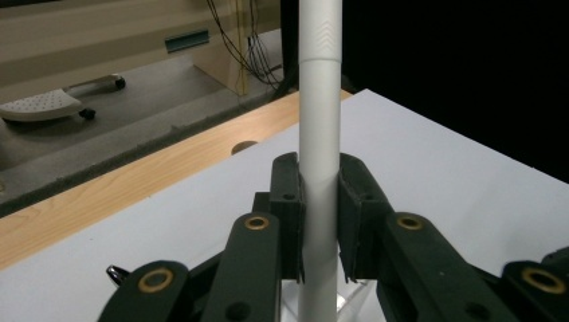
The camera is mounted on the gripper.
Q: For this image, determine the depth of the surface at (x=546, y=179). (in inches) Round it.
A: The camera is 14 in from the surface at (x=546, y=179).
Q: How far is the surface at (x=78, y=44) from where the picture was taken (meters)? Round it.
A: The surface at (x=78, y=44) sits about 1.10 m away.
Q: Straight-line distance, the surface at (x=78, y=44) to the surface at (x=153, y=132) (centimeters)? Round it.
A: Close to 49 cm.
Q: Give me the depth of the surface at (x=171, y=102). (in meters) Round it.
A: The surface at (x=171, y=102) sits about 1.67 m away.
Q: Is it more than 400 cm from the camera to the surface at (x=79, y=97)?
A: nope
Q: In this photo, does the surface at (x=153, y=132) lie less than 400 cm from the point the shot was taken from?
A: yep
